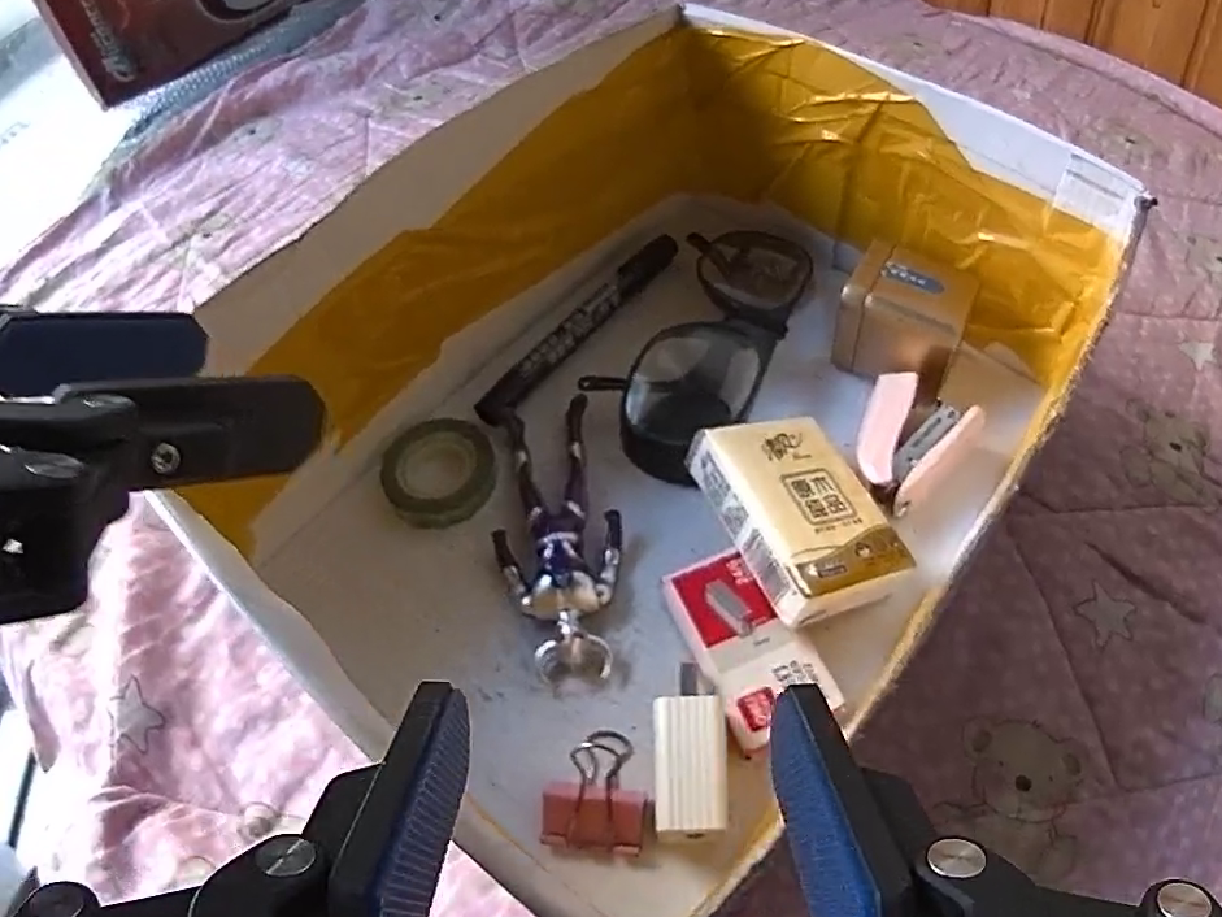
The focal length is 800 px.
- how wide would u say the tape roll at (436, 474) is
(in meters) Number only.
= 0.049
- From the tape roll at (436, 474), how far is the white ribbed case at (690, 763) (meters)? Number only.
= 0.155
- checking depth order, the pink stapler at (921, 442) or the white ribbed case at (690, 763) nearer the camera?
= white ribbed case
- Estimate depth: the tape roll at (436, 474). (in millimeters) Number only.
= 321
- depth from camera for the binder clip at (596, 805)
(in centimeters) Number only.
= 25.0
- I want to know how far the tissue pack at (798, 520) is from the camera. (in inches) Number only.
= 10.3
